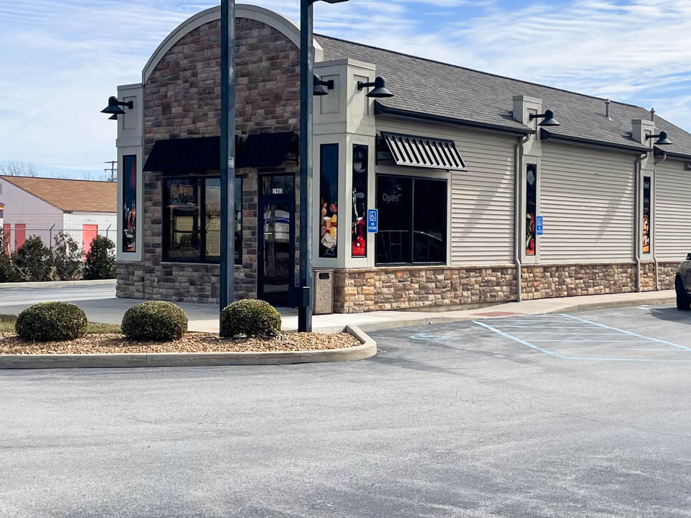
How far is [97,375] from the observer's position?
12.9m

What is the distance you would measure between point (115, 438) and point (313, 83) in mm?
12518

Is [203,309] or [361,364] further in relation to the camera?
[203,309]

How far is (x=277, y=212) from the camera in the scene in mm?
22431

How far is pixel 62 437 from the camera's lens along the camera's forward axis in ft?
29.3

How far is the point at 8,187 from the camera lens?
6339 centimetres

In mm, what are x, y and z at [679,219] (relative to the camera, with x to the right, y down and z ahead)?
(11002, -1304, 31900)

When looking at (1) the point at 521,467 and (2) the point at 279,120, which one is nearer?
(1) the point at 521,467

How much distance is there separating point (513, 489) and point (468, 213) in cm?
1679

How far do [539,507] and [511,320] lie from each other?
1429 cm

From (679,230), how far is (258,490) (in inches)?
1082

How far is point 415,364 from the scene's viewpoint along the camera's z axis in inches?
552

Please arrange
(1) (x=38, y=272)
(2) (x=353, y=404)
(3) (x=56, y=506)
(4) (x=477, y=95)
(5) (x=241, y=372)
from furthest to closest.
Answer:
(1) (x=38, y=272) > (4) (x=477, y=95) > (5) (x=241, y=372) > (2) (x=353, y=404) > (3) (x=56, y=506)

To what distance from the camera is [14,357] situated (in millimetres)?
13640

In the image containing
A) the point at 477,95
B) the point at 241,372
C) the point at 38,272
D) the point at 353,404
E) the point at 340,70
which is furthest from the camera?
the point at 38,272

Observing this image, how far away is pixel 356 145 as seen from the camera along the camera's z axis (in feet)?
67.5

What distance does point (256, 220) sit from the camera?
22.7m

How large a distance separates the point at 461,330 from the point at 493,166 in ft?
22.9

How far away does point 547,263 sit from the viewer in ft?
85.5

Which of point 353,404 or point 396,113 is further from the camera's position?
point 396,113

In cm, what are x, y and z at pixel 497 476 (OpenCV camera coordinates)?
(117, 167, 751)

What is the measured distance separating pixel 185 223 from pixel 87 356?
1065cm

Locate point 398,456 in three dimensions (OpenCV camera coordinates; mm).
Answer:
(442, 1649, 8192)
